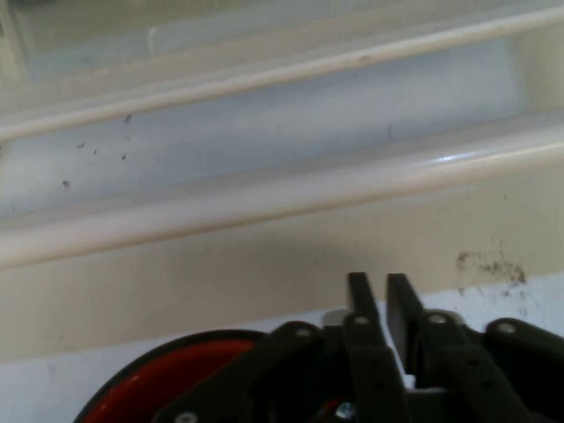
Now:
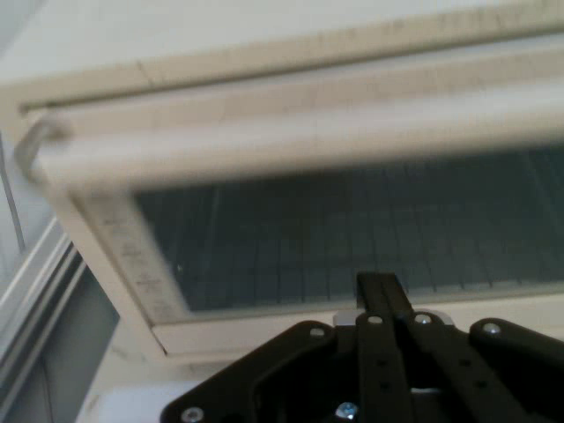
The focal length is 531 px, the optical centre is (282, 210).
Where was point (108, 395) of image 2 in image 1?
out of view
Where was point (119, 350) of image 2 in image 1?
out of view
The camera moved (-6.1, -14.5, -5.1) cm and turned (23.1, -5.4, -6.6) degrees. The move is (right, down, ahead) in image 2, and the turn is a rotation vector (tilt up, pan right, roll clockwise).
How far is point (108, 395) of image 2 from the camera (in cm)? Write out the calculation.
Match in image 1: out of view, so can't triangulate
Depth: about 49.5 cm
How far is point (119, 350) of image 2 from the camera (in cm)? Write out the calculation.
Match in image 1: out of view, so can't triangulate
Depth: about 53.2 cm
